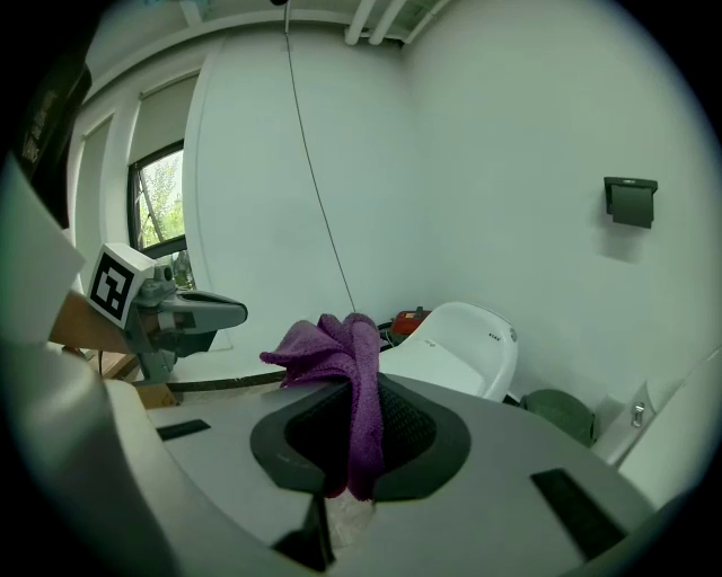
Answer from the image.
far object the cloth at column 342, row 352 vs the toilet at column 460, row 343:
The toilet
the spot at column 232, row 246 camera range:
807 mm
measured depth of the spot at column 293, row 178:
832 mm
